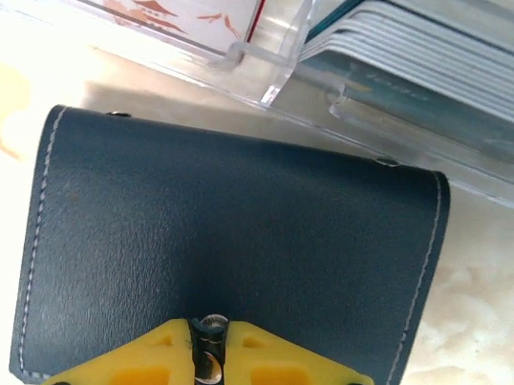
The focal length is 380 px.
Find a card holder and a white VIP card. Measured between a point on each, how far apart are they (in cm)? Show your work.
Card holder: pixel (160, 223), depth ≈ 9.3 cm
White VIP card: pixel (204, 6), depth ≈ 8.6 cm
Gap across the image ≈ 5.2 cm
Depth gap = 9.3 − 8.6 = 0.7 cm
Distance = √(gap across the image² + depth gap²) = √(5.2² + 0.7²) = 5.2 cm
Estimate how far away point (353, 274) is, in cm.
9.5
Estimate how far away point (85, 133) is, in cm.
9.1
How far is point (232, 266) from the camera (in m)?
0.095
